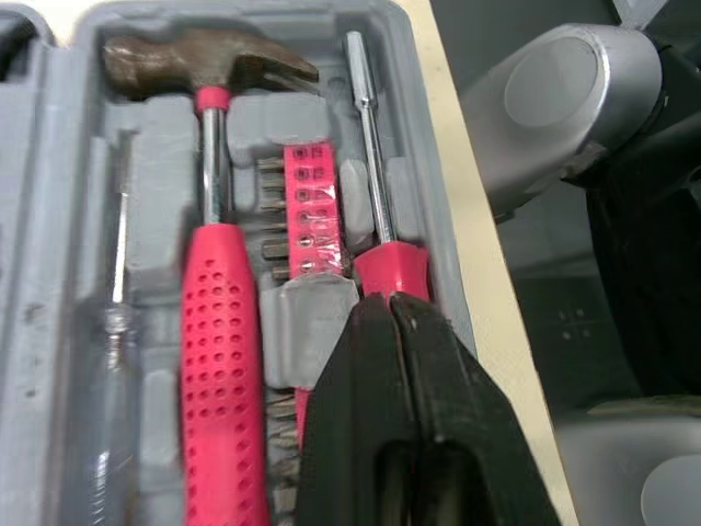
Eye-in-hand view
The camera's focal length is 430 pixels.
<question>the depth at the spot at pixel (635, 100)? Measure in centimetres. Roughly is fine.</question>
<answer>Looks like 24 cm.</answer>
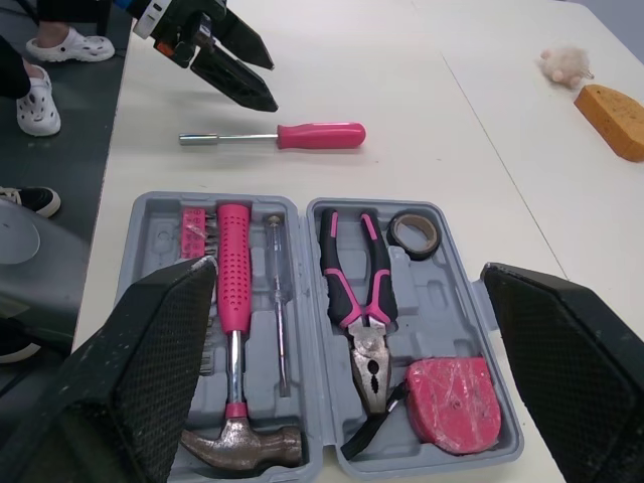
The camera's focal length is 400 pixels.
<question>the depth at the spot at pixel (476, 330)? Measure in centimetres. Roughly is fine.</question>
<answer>Looks like 28 cm.</answer>
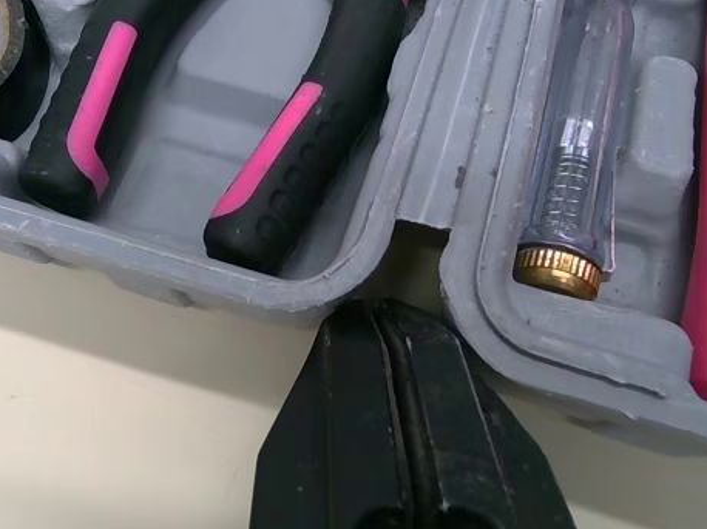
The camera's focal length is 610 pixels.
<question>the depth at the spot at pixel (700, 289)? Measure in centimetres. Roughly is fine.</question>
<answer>Looks like 9 cm.</answer>
